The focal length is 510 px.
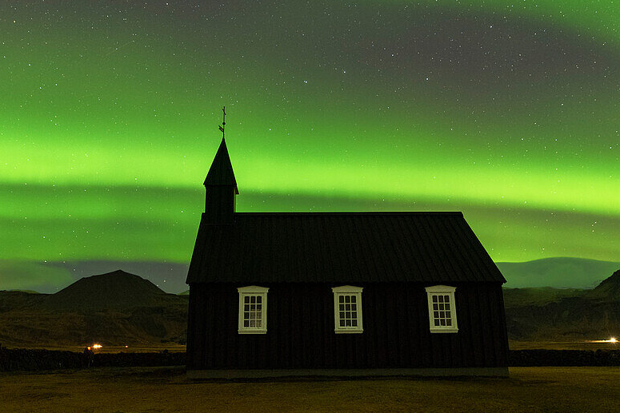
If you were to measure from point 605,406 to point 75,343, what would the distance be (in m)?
51.3

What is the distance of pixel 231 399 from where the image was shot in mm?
14994

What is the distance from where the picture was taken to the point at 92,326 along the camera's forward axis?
192 ft

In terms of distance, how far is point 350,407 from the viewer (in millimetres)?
13306

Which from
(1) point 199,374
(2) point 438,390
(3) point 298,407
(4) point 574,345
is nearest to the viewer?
(3) point 298,407

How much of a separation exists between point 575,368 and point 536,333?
5805 centimetres

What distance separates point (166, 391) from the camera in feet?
54.5

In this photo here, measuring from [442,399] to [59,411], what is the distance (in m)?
10.1

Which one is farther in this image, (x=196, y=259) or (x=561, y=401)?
(x=196, y=259)

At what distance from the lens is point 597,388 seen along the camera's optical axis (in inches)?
685

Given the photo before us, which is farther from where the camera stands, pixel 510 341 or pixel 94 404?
pixel 510 341

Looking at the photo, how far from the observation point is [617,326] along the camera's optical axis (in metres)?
80.9

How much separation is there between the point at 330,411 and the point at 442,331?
9.63m

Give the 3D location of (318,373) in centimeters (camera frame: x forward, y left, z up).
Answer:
(2052, -32, -668)

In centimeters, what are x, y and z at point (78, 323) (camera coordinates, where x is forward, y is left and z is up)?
(5816, 2684, -1368)

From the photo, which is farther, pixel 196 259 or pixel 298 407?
pixel 196 259

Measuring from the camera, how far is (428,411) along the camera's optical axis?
501 inches

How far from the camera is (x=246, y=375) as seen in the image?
20.4m

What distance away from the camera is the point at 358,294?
2131cm

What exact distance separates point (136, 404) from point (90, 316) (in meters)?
53.1

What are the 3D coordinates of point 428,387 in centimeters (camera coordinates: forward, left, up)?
(1725, -390, -601)

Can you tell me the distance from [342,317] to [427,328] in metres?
3.45

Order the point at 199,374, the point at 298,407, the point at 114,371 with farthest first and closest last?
the point at 114,371 → the point at 199,374 → the point at 298,407
